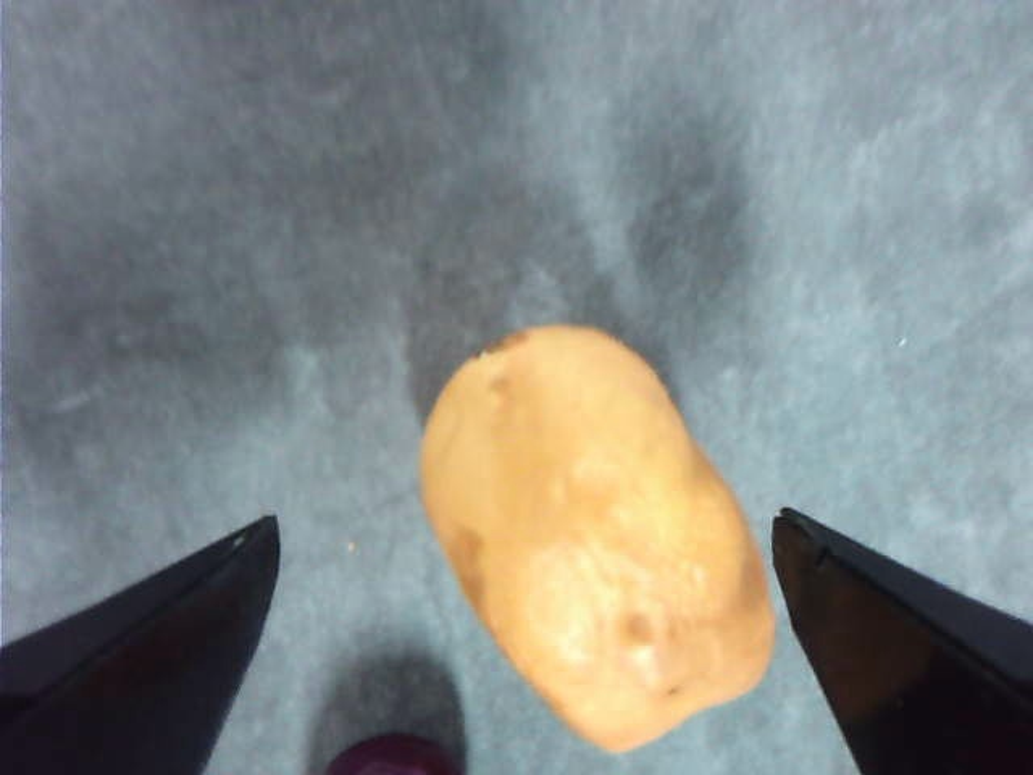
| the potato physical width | 0.054 m |
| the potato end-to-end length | 0.083 m |
